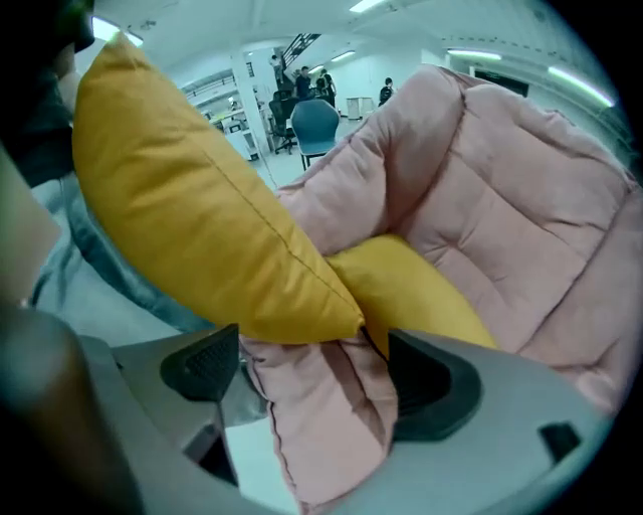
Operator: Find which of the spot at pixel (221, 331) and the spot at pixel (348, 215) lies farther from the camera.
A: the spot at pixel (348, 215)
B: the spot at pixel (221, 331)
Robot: A: the spot at pixel (348, 215)
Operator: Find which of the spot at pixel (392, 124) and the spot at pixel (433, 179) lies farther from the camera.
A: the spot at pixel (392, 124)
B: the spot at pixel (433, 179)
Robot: B: the spot at pixel (433, 179)
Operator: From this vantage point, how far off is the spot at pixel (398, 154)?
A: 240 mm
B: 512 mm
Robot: A: 240 mm
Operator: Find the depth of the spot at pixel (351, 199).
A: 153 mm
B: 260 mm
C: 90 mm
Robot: B: 260 mm
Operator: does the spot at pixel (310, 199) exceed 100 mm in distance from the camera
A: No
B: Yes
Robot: B: Yes
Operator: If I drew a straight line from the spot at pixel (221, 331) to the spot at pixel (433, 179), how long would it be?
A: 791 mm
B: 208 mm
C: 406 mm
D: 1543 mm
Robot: C: 406 mm
